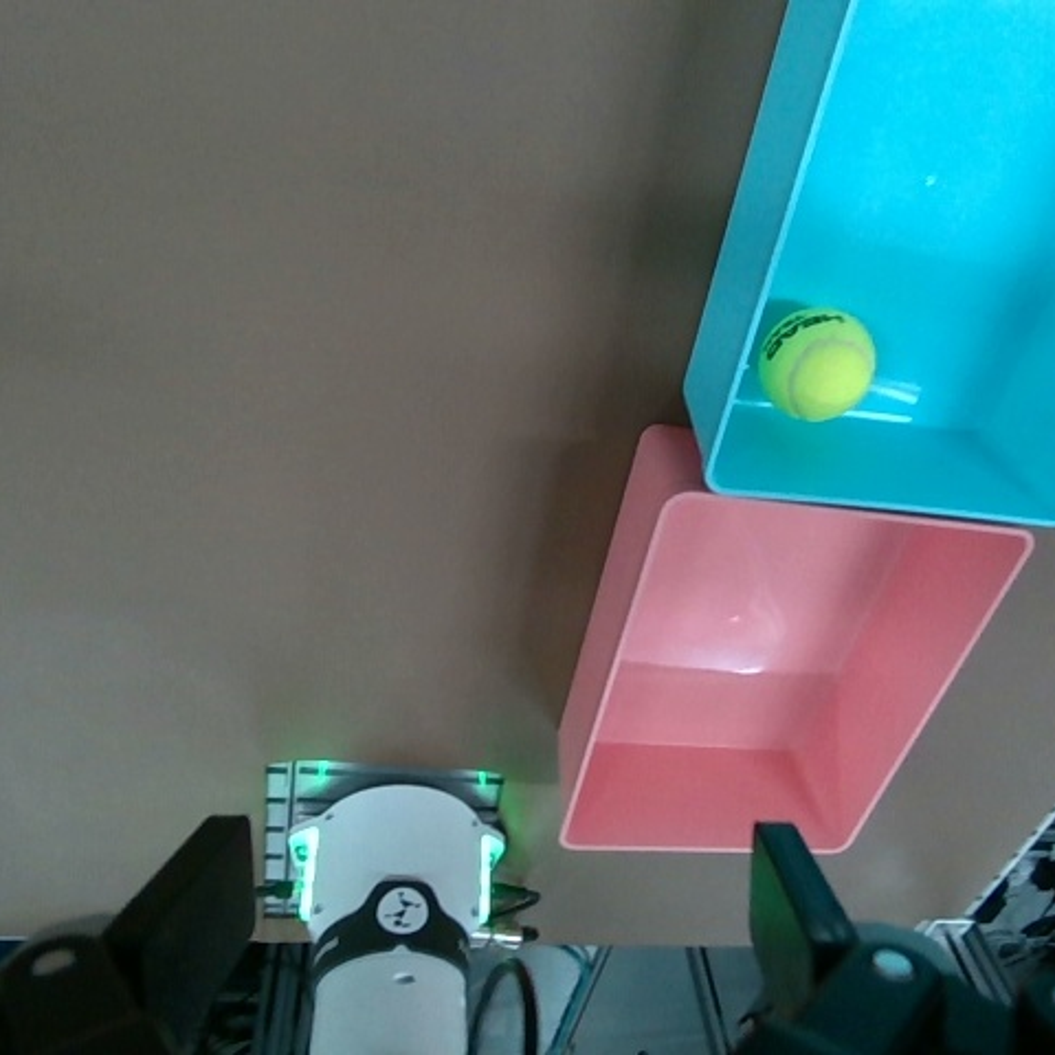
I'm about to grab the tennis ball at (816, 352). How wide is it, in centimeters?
6.4 centimeters
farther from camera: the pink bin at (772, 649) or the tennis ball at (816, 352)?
the pink bin
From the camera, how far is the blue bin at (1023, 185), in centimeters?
49.3 centimeters
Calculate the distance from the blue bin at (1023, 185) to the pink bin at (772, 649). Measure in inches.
14.4 inches
